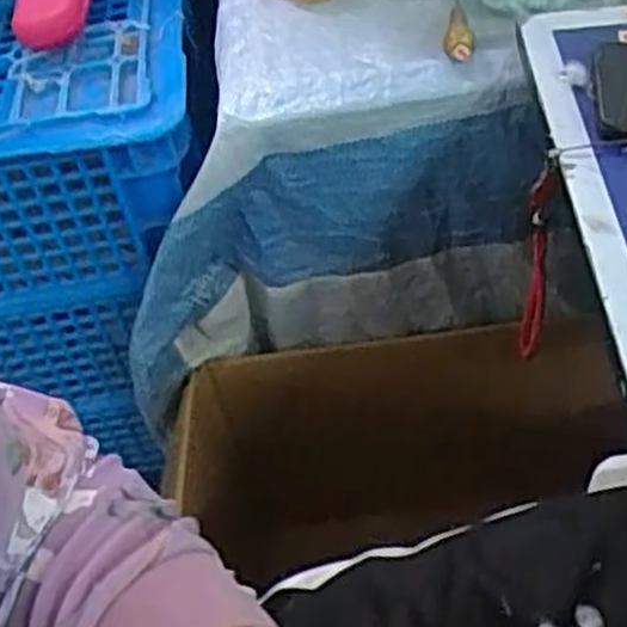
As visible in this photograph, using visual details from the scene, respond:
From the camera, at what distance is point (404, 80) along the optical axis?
0.570 m

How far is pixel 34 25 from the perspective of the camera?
23.82 inches

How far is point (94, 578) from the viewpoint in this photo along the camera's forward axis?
357mm

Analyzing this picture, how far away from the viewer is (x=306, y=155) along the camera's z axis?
0.593 meters

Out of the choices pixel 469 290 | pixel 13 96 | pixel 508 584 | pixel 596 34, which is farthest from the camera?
pixel 469 290

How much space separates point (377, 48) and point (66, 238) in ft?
0.840

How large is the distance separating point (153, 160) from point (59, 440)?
255 mm

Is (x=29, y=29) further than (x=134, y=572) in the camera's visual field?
Yes

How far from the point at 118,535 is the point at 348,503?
473 millimetres

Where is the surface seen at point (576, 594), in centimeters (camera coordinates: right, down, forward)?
(11.9, 12.6, 41.4)

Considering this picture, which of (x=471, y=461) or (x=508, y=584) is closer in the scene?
(x=508, y=584)

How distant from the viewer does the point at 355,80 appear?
573 millimetres

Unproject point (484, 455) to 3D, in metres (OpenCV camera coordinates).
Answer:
(0.150, 0.124, 0.797)

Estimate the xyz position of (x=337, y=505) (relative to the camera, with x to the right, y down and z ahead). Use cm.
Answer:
(2.2, 17.0, 82.6)

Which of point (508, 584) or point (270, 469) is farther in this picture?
point (270, 469)

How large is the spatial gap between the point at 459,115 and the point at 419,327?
0.699 feet

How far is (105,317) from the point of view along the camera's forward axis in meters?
0.719

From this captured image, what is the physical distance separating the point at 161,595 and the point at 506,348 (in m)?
0.447

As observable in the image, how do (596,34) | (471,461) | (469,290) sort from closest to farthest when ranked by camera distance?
1. (596,34)
2. (469,290)
3. (471,461)

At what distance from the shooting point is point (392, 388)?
0.782 metres

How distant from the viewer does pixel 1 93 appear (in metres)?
0.614

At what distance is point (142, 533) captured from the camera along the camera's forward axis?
373mm

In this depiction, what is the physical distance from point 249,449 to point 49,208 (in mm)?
293
